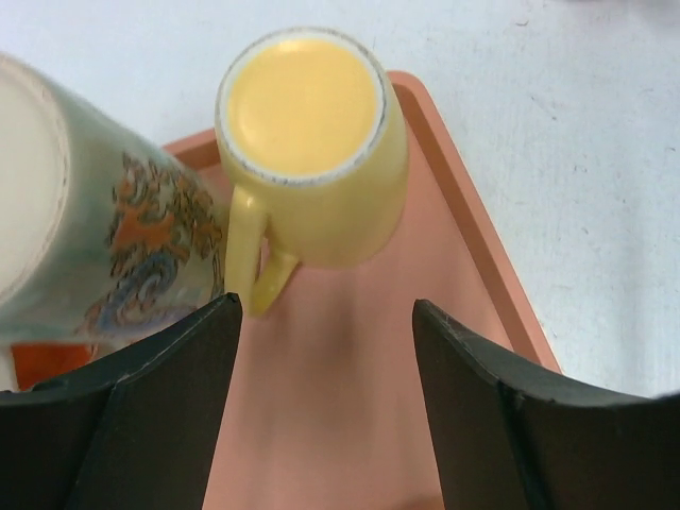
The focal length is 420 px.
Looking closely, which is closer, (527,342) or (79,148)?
(79,148)

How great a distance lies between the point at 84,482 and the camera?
6.5 centimetres

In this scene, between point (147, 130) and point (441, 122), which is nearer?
point (441, 122)

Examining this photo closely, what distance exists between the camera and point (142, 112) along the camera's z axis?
267 millimetres

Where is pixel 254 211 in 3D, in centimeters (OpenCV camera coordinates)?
(-2.8, -1.6, 14.0)

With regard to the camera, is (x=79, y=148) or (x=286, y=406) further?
(x=286, y=406)

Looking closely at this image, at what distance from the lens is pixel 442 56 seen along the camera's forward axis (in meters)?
0.259

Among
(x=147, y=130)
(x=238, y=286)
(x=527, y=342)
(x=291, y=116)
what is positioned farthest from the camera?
(x=147, y=130)

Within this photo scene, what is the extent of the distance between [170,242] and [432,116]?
0.482ft

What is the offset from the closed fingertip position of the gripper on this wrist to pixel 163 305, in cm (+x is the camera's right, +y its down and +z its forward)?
(-5.9, 0.0, 0.2)

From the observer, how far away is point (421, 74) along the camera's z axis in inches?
10.18

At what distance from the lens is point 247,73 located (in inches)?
5.25

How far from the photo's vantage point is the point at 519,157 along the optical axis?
0.246 m

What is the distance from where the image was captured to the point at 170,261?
0.141 m

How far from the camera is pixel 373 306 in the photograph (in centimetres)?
22.6

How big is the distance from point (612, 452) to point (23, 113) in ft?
0.431

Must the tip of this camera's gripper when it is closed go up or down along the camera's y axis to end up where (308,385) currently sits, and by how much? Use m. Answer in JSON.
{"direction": "down", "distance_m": 0.049}

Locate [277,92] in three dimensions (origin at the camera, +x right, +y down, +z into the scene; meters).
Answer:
(-0.019, -0.053, 0.132)

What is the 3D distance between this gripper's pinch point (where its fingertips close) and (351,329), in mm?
79

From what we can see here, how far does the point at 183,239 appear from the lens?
0.145 metres

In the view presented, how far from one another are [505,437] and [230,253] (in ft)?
0.386

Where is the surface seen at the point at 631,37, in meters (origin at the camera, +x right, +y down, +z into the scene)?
(0.180, -0.136, 0.253)

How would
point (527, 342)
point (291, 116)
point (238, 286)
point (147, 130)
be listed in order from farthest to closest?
1. point (147, 130)
2. point (527, 342)
3. point (238, 286)
4. point (291, 116)

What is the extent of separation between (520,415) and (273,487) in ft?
0.626

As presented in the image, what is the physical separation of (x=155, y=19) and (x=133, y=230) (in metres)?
0.229

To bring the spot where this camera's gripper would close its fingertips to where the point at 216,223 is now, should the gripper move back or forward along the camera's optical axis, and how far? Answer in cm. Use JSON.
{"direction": "forward", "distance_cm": 2.3}

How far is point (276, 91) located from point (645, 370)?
9.30 inches
